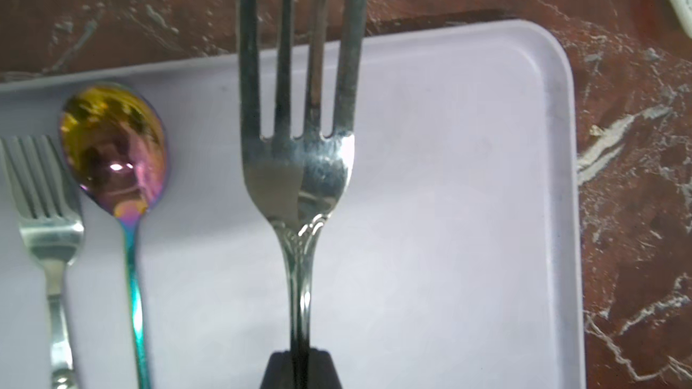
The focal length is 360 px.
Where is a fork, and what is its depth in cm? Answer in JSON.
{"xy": [296, 172], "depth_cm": 8.7}
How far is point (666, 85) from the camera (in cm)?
21.5
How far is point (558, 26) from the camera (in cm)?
19.7
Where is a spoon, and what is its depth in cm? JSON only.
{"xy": [113, 132], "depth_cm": 13.3}
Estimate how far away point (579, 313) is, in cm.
20.2
